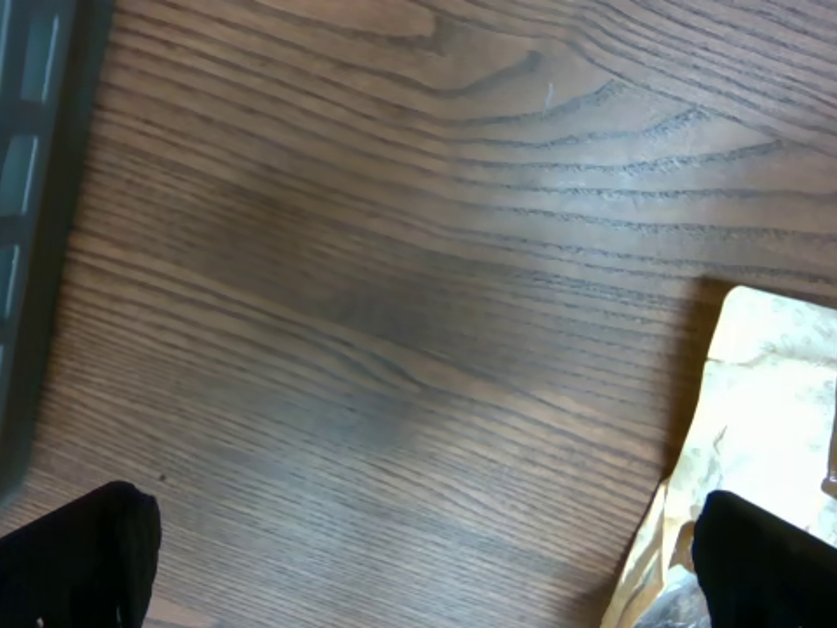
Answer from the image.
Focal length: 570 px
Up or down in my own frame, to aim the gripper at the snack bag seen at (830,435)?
down
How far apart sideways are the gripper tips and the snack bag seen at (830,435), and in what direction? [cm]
right by 15.8 cm
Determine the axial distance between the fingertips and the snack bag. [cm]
roughly 10.3 cm
